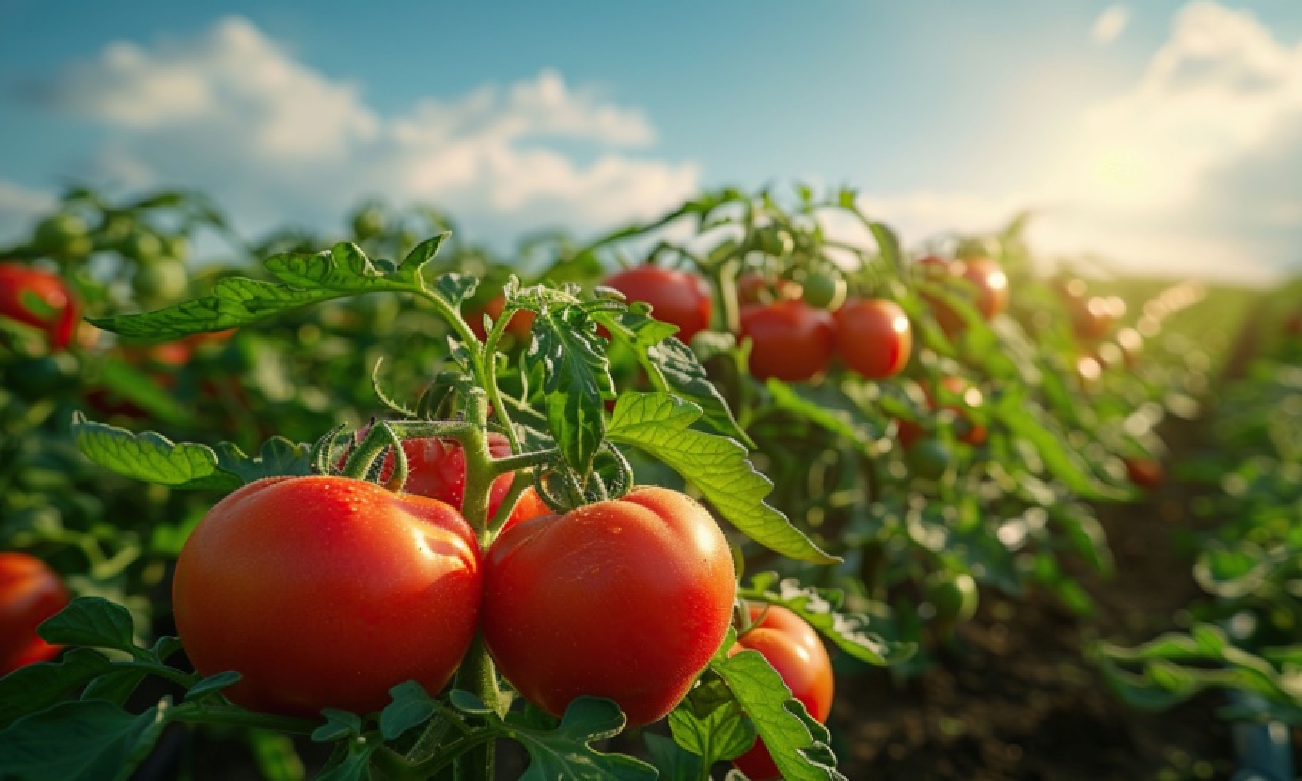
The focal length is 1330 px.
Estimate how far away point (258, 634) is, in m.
0.35
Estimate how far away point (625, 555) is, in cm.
37.0
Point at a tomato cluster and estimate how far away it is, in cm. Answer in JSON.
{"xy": [435, 591], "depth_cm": 36.3}
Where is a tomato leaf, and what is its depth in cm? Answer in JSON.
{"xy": [274, 296], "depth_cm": 38.8}
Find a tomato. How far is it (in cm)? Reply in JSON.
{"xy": [328, 593], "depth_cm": 35.5}
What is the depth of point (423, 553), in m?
0.36
